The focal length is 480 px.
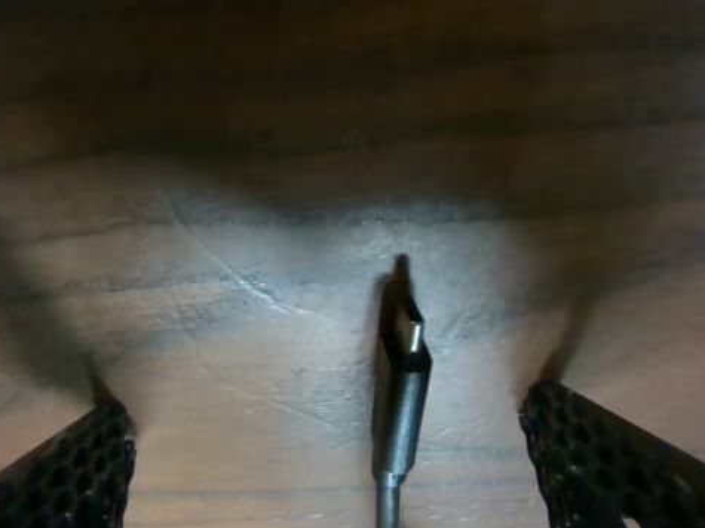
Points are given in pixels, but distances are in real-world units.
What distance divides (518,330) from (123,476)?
75 millimetres

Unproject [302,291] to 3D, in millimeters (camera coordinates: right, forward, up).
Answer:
(-8, 72, -4)

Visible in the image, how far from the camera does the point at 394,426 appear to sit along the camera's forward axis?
81mm

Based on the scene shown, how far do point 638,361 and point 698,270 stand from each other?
0.021 meters

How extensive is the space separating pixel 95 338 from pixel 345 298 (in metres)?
0.040

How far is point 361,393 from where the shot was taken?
0.295ft

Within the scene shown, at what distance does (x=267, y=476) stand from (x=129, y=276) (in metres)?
0.065

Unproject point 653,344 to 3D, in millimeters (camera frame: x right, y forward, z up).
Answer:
(51, 87, -14)

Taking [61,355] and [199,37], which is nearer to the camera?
[199,37]

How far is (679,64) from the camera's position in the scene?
0.181 feet

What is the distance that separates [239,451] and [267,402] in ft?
0.063

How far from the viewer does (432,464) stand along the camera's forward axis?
0.361ft

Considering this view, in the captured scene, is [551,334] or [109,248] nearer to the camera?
[109,248]

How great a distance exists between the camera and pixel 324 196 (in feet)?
0.200

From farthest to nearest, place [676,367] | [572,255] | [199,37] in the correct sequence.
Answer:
[676,367]
[572,255]
[199,37]

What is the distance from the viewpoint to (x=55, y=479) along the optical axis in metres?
0.066

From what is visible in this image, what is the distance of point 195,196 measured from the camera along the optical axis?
5.9 centimetres

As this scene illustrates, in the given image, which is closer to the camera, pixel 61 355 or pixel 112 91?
pixel 112 91

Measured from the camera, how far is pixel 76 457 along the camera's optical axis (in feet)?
0.237

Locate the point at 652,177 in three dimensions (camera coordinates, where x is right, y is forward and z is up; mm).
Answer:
(38, 64, 11)

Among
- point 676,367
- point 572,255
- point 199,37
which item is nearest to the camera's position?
point 199,37

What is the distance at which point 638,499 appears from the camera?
0.218 ft

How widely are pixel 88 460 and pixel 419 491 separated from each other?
0.077 metres
